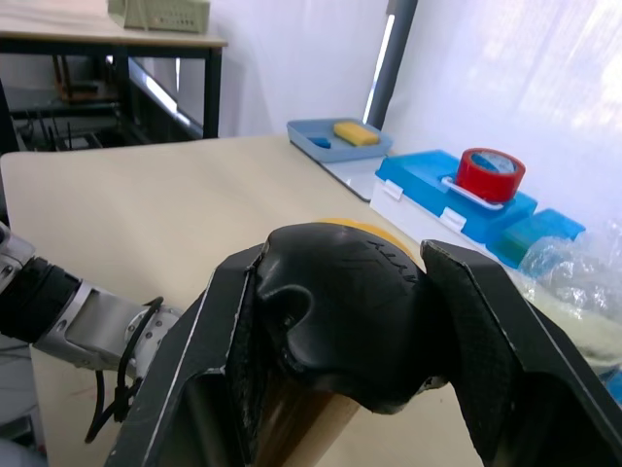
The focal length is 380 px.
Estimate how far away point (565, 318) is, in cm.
40.4
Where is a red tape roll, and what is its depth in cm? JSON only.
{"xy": [490, 176], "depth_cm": 55.8}
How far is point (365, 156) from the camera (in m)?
0.837
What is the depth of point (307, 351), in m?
0.065
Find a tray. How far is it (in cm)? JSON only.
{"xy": [335, 141], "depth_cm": 87.3}
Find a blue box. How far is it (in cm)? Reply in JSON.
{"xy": [437, 200], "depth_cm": 56.6}
